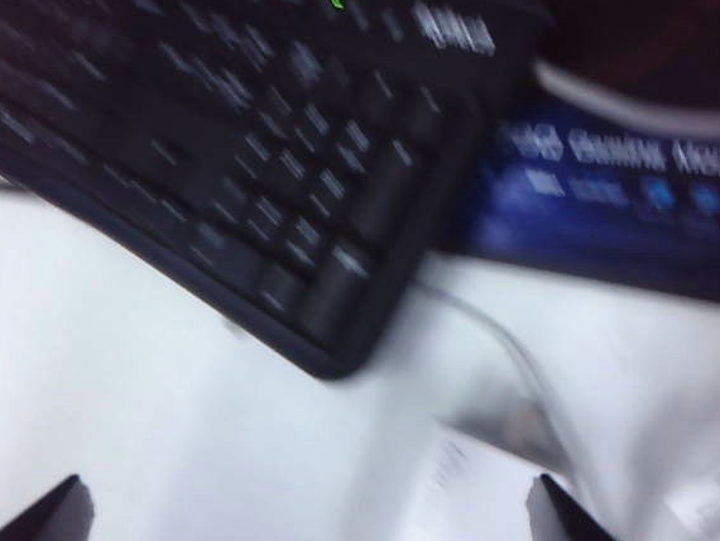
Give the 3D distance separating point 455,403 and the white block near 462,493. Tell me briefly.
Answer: Estimated: 4.0 cm.
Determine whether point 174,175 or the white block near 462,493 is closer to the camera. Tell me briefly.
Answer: The white block near 462,493 is the nearer one.
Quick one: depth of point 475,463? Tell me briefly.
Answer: It's roughly 17.6 cm from the lens.
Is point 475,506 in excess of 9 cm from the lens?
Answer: yes
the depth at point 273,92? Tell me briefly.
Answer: Its depth is about 22.0 cm.
